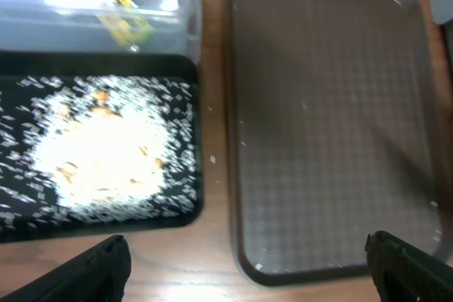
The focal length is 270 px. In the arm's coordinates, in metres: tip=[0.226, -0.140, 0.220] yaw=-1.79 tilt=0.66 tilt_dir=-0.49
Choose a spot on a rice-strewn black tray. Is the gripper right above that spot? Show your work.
Rice-strewn black tray: at (15, 218)
Spot straight below the gripper: (204, 214)
Offset right in the picture ≈ -0.192 m
Offset up in the picture ≈ -0.005 m
Picture right, in the arm's axes = (cos(yaw), sin(yaw)) = (cos(-1.79), sin(-1.79)) = (-0.217, -0.976)
Picture up, in the arm's axes = (-sin(yaw), cos(yaw)) = (0.976, -0.217)
Move = offset right × picture right + offset up × picture up = -0.192 × (-0.217, -0.976) + (-0.005) × (0.976, -0.217) = (0.037, 0.188) m
Target = tip + move = (0.226, -0.140) + (0.037, 0.188) = (0.263, 0.048) m
Length of the move = √(0.037² + 0.188²) = 0.192 m
Lined up (within 0.02 m)? 0.192 ≥ 0.02, so no
